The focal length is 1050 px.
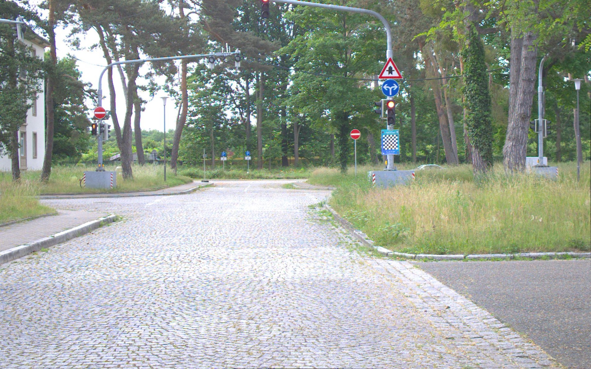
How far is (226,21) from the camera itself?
78.4m

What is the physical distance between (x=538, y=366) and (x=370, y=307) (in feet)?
10.1

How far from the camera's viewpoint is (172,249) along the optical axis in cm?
1785

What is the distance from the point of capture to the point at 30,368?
302 inches

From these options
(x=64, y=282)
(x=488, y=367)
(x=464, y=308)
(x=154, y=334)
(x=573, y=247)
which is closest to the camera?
(x=488, y=367)

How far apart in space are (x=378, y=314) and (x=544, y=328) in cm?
175

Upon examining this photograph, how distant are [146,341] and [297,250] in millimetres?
8989

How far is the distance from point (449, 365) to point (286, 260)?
7.83 metres

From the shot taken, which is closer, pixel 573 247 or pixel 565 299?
pixel 565 299

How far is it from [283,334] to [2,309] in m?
3.55

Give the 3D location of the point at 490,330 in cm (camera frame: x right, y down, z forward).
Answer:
(184, 139, 983)

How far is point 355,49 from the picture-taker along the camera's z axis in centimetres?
6400

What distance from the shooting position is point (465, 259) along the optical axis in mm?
16408

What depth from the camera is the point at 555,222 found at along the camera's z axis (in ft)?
59.7

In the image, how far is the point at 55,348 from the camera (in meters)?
8.51

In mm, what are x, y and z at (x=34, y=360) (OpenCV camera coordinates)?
(-1988, 1375, 8099)

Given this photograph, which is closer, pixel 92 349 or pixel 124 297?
pixel 92 349

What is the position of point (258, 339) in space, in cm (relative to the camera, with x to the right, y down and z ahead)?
(-30, 133, 890)

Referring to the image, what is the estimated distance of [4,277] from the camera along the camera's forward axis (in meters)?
14.2

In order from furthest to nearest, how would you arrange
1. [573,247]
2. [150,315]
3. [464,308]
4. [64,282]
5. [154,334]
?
[573,247]
[64,282]
[464,308]
[150,315]
[154,334]

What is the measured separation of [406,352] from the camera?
866 centimetres

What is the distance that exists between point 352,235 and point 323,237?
1.75m

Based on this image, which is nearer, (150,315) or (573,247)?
(150,315)
